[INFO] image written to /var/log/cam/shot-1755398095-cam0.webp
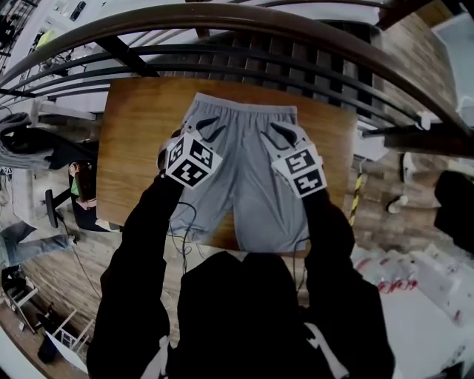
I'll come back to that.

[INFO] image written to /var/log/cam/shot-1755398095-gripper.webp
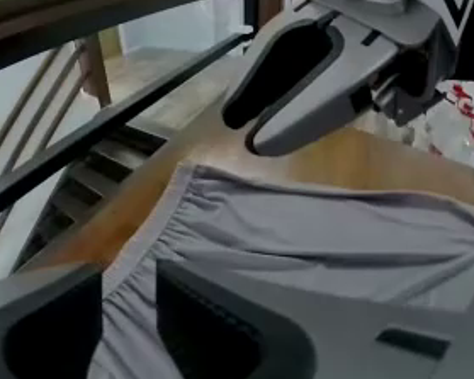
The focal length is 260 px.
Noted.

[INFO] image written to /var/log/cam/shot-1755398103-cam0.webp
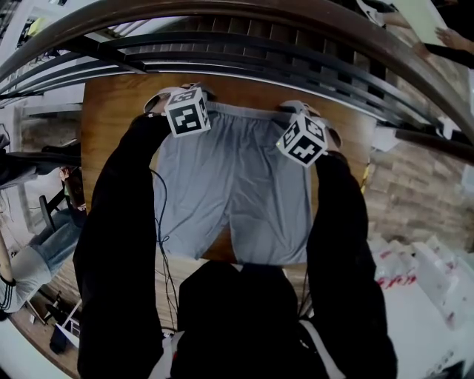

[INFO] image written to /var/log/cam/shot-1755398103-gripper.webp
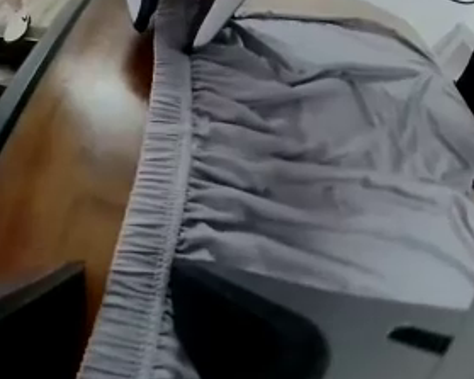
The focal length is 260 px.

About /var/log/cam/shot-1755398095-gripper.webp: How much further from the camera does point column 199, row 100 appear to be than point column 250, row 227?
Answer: Approximately 2.004 m
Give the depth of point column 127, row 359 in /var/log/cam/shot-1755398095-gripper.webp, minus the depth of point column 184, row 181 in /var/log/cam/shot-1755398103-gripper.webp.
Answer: 0.079 m
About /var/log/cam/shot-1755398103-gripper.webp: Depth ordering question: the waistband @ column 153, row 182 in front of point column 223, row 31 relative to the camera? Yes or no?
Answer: Yes
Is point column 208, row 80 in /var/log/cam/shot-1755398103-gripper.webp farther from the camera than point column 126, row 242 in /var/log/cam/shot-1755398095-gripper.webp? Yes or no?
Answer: No
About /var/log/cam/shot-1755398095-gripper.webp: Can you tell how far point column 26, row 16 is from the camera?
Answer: Approximately 0.169 m
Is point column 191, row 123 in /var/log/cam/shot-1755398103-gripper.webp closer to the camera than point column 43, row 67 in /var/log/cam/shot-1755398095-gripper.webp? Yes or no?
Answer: Yes
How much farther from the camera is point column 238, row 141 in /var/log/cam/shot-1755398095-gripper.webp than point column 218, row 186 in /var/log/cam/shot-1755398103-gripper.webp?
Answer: 0.317 m
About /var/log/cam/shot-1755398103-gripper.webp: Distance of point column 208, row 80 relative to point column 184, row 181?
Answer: Approximately 0.083 m
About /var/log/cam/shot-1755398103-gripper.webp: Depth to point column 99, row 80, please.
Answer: Approximately 0.139 m
